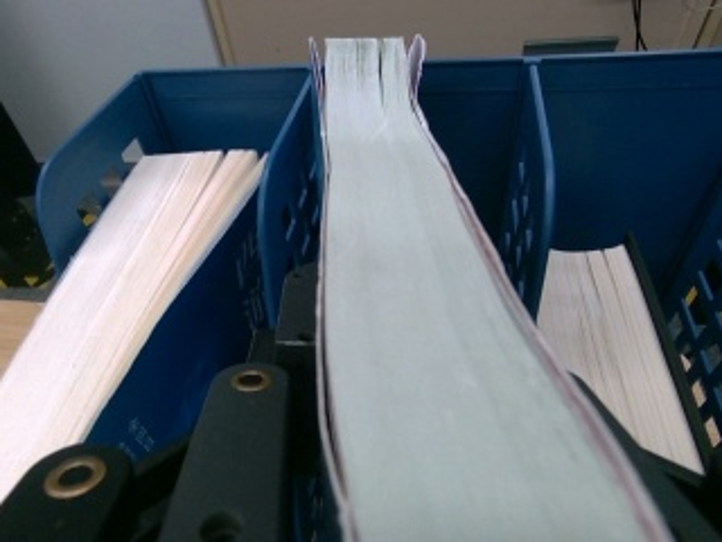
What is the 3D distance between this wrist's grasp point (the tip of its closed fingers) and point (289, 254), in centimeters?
7.0

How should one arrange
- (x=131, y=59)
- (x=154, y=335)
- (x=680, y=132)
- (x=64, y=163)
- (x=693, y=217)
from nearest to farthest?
1. (x=154, y=335)
2. (x=64, y=163)
3. (x=680, y=132)
4. (x=693, y=217)
5. (x=131, y=59)

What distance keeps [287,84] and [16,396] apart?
15.5cm

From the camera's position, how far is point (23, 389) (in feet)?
0.437

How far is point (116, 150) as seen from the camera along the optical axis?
0.653 feet

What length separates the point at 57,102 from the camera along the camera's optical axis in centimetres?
145.5

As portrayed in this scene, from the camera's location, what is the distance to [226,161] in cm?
20.6

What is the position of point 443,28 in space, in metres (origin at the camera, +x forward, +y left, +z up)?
(1.259, -0.207, 0.617)

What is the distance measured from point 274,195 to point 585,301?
0.393 feet

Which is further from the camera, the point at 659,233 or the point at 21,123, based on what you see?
the point at 21,123

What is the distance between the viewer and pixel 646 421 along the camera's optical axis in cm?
15.3

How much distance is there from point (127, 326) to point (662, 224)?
223mm

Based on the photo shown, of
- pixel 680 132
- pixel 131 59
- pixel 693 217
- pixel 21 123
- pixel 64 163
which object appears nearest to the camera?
pixel 64 163

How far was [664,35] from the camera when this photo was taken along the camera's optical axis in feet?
3.905

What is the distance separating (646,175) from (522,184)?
0.067 metres

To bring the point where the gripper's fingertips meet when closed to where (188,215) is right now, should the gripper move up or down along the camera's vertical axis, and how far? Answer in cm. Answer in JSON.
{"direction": "up", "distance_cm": 3.0}

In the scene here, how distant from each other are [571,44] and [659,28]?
18.3 cm

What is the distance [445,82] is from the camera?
0.639ft

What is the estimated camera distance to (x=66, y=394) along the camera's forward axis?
5.15 inches

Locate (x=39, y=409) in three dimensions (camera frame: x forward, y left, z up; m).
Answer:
(0.128, 0.089, -0.038)

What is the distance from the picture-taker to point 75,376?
0.443 feet

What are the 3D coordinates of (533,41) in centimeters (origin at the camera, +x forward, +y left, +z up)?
(127.3, -43.5, 58.2)

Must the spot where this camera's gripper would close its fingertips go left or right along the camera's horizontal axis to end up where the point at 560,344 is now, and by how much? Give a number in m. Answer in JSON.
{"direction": "right", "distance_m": 0.068}

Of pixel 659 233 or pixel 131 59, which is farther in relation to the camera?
pixel 131 59

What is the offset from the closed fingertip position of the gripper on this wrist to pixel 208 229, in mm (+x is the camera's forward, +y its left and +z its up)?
(63, 57, 24)

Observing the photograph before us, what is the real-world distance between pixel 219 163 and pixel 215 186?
1.6 centimetres
